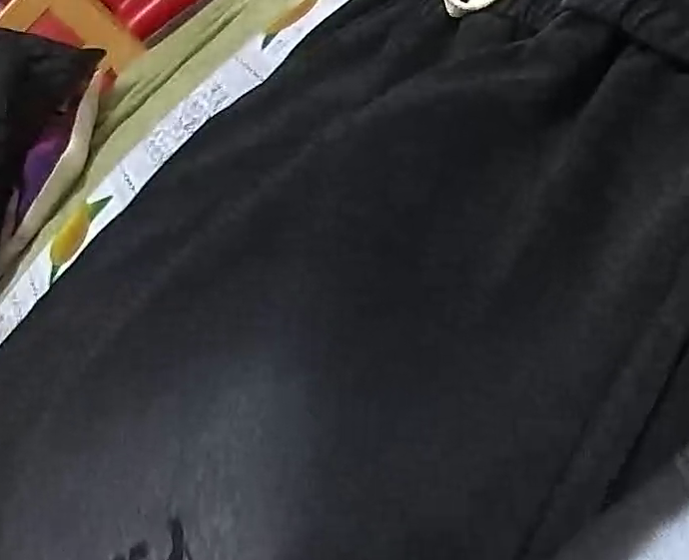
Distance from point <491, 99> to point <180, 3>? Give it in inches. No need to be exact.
approx 65 in
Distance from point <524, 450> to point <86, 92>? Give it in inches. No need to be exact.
approx 34 in
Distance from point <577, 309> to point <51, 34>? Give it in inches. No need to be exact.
approx 38 in
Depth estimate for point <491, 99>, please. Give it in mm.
The depth is 173 mm.
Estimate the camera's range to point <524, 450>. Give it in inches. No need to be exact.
Depth: 4 in.
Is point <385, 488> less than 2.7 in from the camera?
No.
